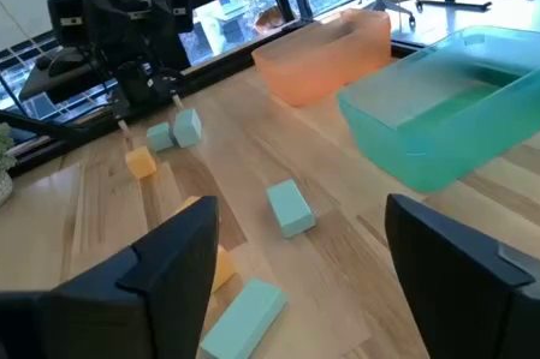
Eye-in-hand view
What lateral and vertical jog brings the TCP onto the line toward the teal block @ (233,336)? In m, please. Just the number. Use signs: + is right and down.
-0.03, +0.16
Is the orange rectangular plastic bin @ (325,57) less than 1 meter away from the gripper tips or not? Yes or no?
Yes.
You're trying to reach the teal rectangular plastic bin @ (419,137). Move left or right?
right
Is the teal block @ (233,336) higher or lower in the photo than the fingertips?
Lower.
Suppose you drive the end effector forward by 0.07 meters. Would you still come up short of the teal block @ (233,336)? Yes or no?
Yes.
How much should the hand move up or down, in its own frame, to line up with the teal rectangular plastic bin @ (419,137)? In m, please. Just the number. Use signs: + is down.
+0.04
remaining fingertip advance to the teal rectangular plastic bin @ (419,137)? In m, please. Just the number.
0.19
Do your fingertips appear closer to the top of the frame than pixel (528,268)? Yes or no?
Yes.
